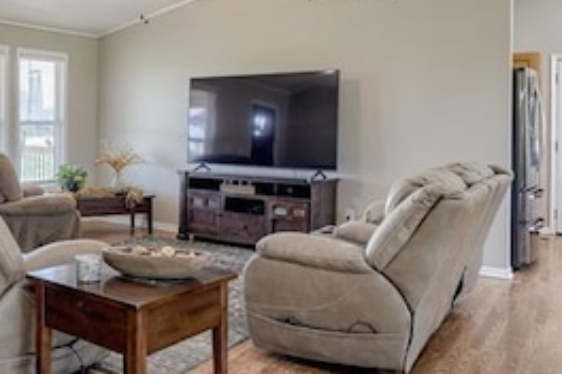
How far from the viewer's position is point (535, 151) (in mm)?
6263

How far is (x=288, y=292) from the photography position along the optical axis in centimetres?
329

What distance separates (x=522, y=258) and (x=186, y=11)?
13.3 feet

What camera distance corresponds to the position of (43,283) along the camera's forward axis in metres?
2.38

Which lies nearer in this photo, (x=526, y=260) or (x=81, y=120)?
(x=526, y=260)

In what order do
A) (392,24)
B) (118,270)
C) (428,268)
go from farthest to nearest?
(392,24)
(428,268)
(118,270)

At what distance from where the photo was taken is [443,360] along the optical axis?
12.1 feet

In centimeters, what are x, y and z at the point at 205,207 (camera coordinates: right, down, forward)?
(-81, 20, 640)

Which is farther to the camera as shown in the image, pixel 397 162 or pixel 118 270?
pixel 397 162

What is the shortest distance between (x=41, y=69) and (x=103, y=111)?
3.36ft

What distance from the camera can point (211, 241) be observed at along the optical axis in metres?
6.49

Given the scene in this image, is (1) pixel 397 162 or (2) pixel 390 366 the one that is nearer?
(2) pixel 390 366

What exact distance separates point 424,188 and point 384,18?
325 centimetres

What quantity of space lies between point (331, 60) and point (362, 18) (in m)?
0.48

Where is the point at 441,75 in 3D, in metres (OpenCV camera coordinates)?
(1.30, -0.98, 5.69)

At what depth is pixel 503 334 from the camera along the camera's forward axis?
4.18m

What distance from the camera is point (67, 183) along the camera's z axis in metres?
6.42

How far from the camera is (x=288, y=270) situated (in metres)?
3.27

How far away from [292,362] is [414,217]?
1064 millimetres

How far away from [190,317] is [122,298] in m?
0.38

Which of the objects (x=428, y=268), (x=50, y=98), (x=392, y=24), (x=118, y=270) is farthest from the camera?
(x=50, y=98)

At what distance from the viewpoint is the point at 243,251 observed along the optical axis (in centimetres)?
615

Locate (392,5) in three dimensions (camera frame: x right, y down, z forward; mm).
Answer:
(948, -1653, 5812)
